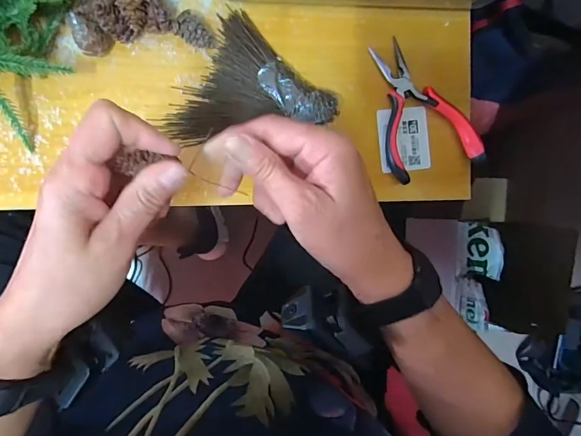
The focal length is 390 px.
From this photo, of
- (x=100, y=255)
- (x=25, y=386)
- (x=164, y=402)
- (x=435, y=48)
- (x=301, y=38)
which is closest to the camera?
(x=100, y=255)

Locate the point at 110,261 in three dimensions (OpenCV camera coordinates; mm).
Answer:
(-93, 22, 197)

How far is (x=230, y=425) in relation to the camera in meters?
0.26

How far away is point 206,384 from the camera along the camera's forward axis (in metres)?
0.28

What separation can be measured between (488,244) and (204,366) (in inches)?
20.69

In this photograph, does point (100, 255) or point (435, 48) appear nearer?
point (100, 255)

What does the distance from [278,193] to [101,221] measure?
3.76 inches

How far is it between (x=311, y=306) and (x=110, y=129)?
15.6 cm

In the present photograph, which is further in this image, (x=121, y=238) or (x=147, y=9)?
(x=147, y=9)

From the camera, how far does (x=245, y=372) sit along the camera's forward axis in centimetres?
29.1

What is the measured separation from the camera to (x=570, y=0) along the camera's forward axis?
570mm

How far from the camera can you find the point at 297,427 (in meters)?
0.28

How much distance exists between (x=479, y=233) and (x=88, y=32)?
0.61 meters

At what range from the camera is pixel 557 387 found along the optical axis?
1.04 metres

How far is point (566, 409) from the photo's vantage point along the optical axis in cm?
101.5

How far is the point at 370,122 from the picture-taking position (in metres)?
0.38

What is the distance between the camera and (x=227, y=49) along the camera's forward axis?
1.125 ft

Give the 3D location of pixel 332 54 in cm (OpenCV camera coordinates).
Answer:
(3.9, -15.2, 37.0)

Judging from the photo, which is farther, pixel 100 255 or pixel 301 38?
pixel 301 38

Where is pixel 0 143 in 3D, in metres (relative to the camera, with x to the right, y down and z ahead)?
(-0.241, -0.062, 0.314)

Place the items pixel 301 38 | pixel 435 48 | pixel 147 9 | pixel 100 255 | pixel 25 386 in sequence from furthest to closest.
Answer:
pixel 435 48, pixel 301 38, pixel 147 9, pixel 25 386, pixel 100 255

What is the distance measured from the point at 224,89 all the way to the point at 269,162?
6.15 inches

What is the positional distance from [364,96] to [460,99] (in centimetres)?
10.2
